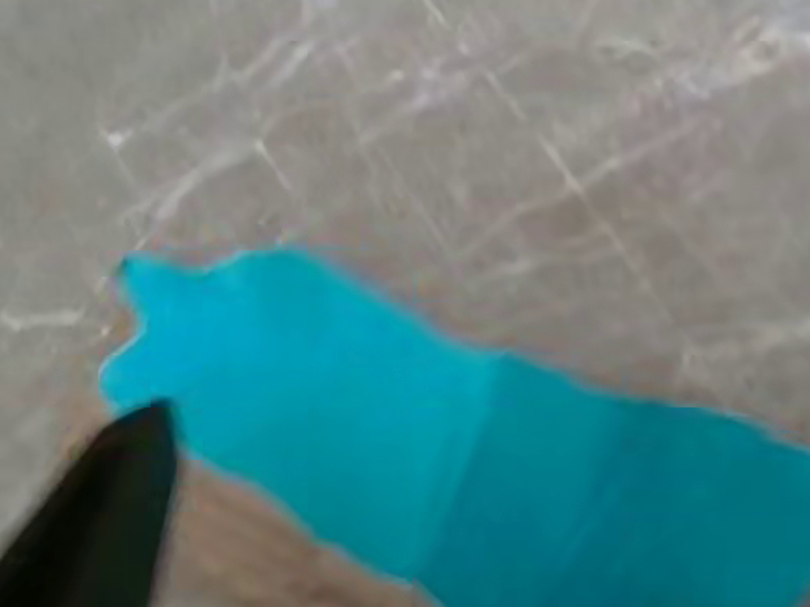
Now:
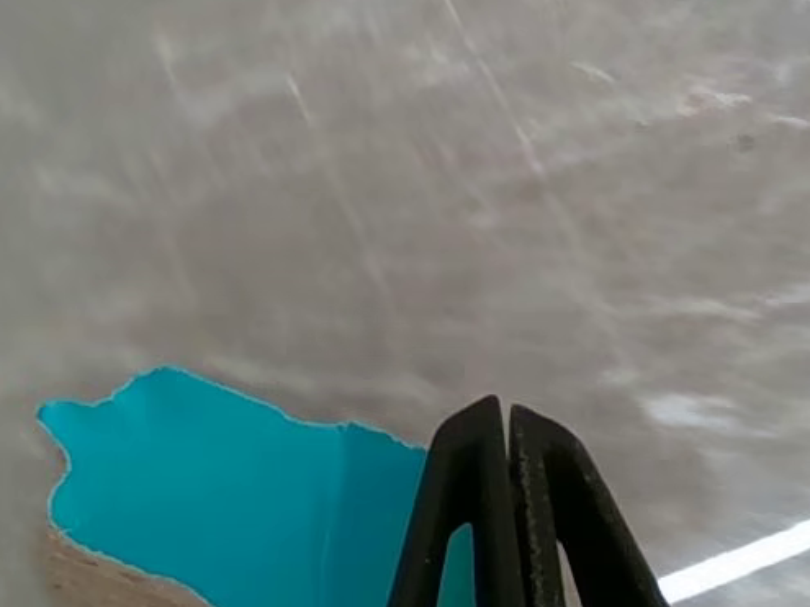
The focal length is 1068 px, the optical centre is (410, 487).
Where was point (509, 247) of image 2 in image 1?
[556, 297]
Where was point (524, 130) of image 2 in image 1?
[549, 141]
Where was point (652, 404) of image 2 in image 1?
hidden
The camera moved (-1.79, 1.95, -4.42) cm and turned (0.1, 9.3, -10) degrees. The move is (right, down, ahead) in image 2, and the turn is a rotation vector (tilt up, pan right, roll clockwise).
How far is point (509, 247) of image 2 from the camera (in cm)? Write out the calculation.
Same point in image 1: (556, 297)
Lens distortion: small
Corrected for the turn = (556, 297) rotated by (-0.1, -9.3, 10) degrees = (413, 314)
Disparity in x = 413 − 509 = -96 px
Pixels from centre = 413 − 410 = 3 px
Depth = (focal length × move right − pixels from centre × move ahead) ÷ disparity = (1068 × (-1.79) − 3 × (-4.42)) ÷ (-96) = (-1911.72 − (-13.26)) ÷ (-96) = -1898.46 ÷ (-96) = 19.8 cm
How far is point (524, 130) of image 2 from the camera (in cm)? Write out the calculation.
Same point in image 1: (549, 141)
Lens distortion: small
Corrected for the turn = (549, 141) rotated by (-0.1, -9.3, 10) degrees = (433, 161)
Disparity in x = 433 − 524 = -91 px
Pixels from centre = 433 − 410 = 23 px
Depth = (focal length × move right − pixels from centre × move ahead) ÷ disparity = (1068 × (-1.79) − 23 × (-4.42)) ÷ (-91) = (-1911.72 − (-101.66)) ÷ (-91) = -1810.06 ÷ (-91) = 19.9 cm
